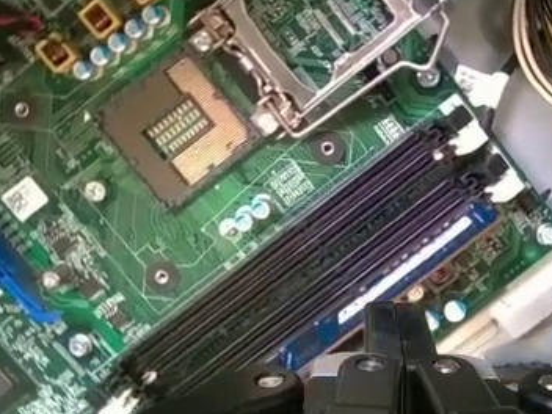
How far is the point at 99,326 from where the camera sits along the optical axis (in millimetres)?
234

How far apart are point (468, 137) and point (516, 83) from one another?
0.04 m

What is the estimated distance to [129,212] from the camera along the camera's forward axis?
0.23 metres

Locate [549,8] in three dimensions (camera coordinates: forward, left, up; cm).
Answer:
(19.1, -9.0, 6.5)

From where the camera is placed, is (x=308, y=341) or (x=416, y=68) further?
(x=308, y=341)

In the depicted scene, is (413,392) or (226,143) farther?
(226,143)

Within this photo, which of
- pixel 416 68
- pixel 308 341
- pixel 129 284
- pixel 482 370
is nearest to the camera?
pixel 482 370

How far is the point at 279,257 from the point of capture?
0.22 metres

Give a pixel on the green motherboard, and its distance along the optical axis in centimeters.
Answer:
(38,195), 22.6 centimeters

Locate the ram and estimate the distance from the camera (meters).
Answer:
[389, 275], 0.202 meters

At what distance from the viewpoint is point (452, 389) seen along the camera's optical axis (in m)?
0.11

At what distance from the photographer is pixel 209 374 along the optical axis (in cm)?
22.5

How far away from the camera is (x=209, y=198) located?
22.2 cm

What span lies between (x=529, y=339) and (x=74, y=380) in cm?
17.2

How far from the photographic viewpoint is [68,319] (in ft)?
0.77

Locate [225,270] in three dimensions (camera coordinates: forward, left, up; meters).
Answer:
(0.226, 0.017, -0.022)

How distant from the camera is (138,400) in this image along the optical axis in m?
0.23

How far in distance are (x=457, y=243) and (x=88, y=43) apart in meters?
0.14

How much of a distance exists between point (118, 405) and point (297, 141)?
0.351ft
